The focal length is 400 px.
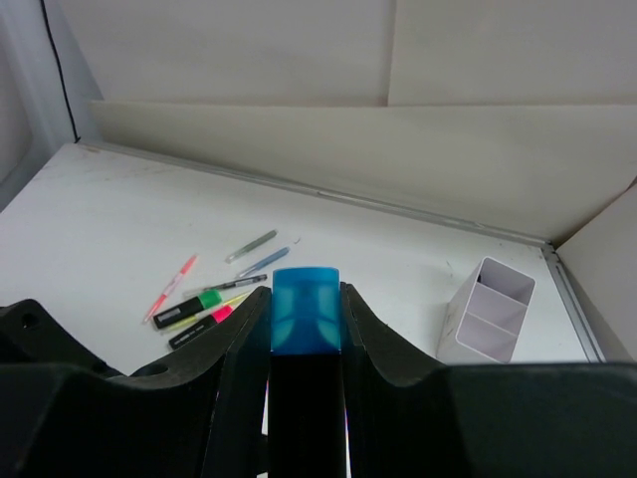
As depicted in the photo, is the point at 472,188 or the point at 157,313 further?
the point at 472,188

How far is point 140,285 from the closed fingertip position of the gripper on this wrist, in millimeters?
565

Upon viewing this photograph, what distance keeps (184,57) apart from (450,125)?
1.724 feet

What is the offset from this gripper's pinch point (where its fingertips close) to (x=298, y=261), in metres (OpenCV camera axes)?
(-0.037, 0.018, 0.595)

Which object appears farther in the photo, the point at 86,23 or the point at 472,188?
the point at 472,188

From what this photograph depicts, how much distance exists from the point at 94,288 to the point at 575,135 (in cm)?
91.6

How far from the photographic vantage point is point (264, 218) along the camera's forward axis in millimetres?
797

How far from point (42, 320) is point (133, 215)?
2.019 ft

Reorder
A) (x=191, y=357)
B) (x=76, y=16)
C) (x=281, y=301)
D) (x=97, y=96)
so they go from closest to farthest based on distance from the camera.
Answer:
(x=191, y=357) → (x=281, y=301) → (x=76, y=16) → (x=97, y=96)

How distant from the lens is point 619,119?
2.412ft

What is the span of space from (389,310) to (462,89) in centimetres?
42.7

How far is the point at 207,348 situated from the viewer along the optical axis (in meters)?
0.087

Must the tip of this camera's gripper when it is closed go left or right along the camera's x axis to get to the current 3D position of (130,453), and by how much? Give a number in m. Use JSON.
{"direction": "left", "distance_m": 0.017}

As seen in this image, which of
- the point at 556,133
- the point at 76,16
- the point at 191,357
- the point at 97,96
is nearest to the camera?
the point at 191,357

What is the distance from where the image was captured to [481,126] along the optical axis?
77.2cm

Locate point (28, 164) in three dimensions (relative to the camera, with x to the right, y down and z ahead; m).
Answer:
(-0.632, -0.167, 0.842)

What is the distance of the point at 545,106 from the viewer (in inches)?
28.63

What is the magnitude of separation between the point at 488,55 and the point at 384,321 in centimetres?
49.4

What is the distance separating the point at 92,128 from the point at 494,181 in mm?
952

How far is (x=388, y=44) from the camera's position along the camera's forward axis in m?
0.674

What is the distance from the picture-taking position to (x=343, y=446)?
0.423 ft

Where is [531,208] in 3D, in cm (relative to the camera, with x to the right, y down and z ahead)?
(49.9, -7.8, 92.1)

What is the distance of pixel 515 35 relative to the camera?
641 millimetres

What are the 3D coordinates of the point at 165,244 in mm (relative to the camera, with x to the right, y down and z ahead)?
(-275, 5, 698)

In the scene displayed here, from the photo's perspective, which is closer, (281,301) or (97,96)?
(281,301)

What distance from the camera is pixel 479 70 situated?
689 millimetres

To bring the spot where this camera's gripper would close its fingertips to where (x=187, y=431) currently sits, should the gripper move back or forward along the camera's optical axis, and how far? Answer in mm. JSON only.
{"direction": "back", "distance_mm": 93}
